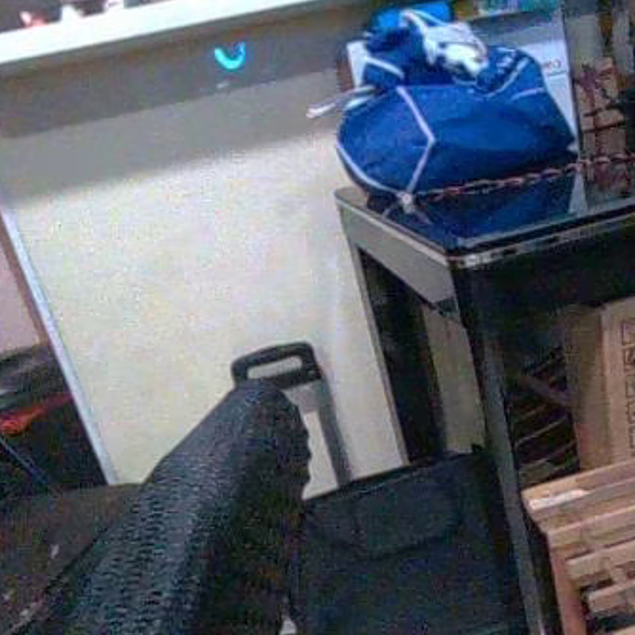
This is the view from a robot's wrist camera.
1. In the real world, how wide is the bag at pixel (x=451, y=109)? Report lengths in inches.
10.6 in
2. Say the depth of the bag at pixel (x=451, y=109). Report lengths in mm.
959 mm
